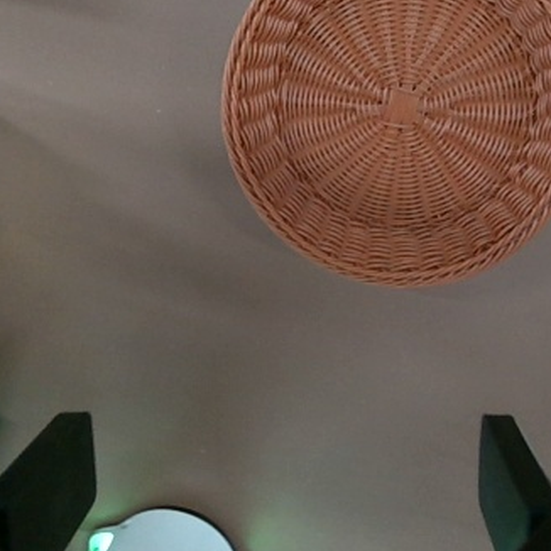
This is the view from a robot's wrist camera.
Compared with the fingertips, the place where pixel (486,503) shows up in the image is lower.
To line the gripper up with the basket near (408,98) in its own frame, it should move 7.1cm right and 8.2cm up.
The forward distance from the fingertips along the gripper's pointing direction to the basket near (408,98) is 41.0cm.
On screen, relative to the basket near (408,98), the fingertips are lower.
